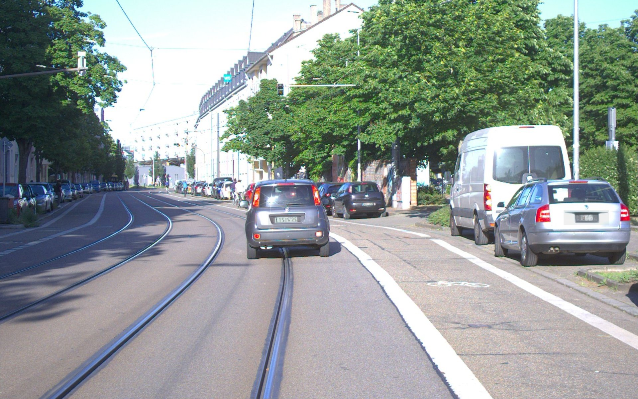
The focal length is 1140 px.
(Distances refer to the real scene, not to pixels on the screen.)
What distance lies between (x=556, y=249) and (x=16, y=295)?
8662mm

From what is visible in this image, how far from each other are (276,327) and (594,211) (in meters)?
8.33

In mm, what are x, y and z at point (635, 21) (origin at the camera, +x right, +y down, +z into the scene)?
(20326, -11040, 72572)

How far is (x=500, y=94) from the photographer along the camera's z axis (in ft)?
106

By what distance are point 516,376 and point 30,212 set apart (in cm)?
3302

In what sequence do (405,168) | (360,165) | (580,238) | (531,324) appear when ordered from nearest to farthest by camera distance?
(531,324), (580,238), (405,168), (360,165)

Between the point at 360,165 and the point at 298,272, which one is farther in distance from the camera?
the point at 360,165

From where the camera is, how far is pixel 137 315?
42.6ft

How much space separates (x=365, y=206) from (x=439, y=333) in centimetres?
3370

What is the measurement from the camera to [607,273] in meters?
17.3

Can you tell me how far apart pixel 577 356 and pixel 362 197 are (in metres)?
34.9

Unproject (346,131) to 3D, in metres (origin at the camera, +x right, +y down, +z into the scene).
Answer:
(1.58, -3.38, 60.72)

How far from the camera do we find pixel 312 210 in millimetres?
21078

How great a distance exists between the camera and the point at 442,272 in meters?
18.2

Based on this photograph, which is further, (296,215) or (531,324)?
(296,215)

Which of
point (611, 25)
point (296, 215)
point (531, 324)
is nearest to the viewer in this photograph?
point (531, 324)

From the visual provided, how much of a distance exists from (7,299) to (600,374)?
846cm

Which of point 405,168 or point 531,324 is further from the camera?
point 405,168

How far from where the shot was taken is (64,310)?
13480 mm

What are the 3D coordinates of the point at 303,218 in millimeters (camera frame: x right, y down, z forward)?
(-252, 434, 21119)

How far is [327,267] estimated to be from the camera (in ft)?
63.6

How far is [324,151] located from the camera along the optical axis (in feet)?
207

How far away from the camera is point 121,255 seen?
23.2m
